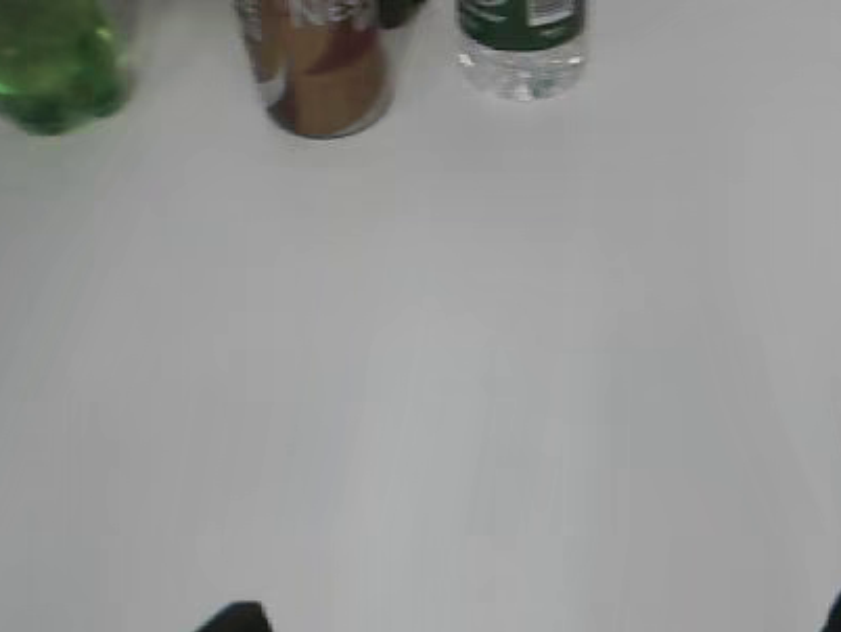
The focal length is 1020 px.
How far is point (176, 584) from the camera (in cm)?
26.4
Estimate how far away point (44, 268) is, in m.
0.332
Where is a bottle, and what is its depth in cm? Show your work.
Position in the image: (524, 47)
Endpoints: (461, 50), (584, 50)
Size in pixels = 584 - 461 = 123 px
Physical size ≈ 4.4 cm
Distance = focal length * physical size / size in pixels = 1020 * 4.4 / 123 = 36.5 cm
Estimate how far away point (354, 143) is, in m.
0.367
